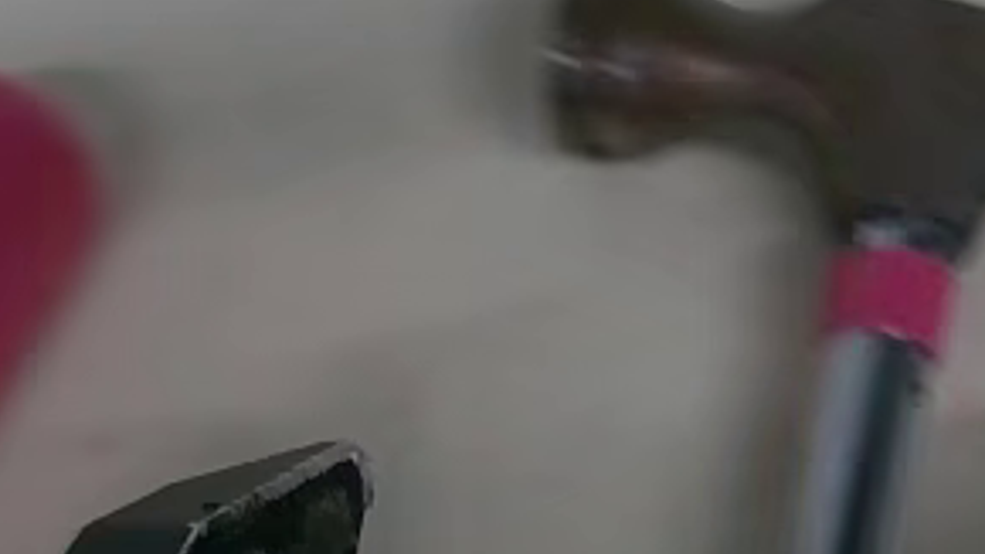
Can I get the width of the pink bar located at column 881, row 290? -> About 1.1 cm
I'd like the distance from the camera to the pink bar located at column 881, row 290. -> About 12.1 cm
